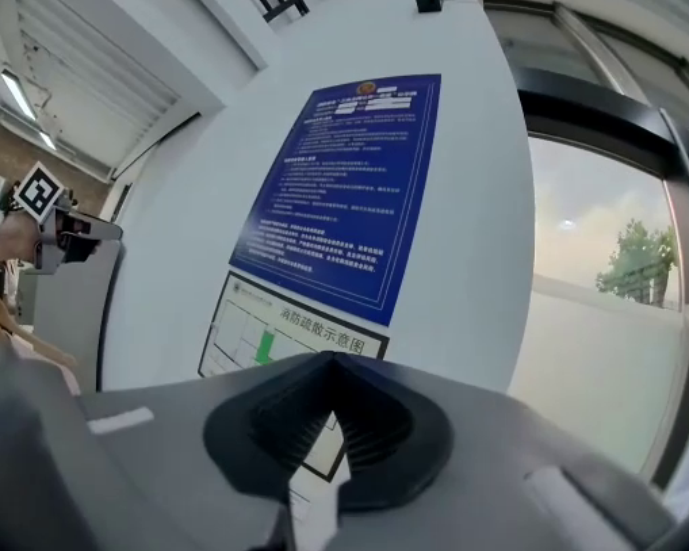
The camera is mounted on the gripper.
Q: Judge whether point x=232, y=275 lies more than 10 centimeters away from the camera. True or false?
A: True.
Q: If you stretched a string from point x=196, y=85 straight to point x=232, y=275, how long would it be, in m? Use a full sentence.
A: The actual distance between point x=196, y=85 and point x=232, y=275 is close to 0.945 meters.
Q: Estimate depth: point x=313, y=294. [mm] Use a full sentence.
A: Relative to the camera, point x=313, y=294 sits at a depth of 269 millimeters.
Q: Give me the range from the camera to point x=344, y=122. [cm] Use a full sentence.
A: Point x=344, y=122 has a depth from the camera of 31.4 centimeters.
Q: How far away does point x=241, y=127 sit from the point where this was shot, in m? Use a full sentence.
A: Measured from the camera, point x=241, y=127 is 0.499 meters away.
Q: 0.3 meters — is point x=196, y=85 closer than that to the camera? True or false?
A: False.
